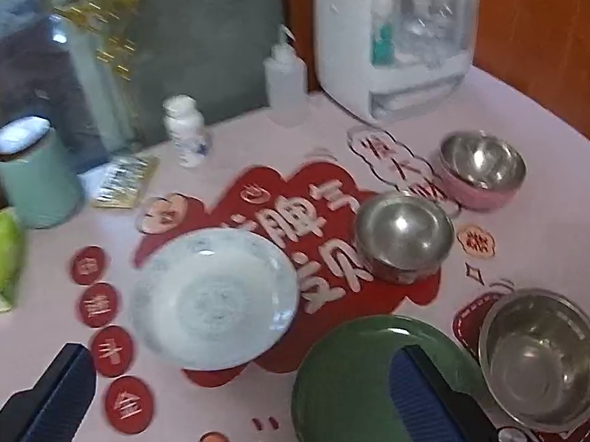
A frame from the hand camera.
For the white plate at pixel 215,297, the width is 17.8 centimeters.
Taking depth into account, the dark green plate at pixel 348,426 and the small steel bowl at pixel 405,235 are 21.8 centimeters apart.
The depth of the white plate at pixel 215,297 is 45.3 centimeters.
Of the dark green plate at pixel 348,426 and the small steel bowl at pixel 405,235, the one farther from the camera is the small steel bowl.
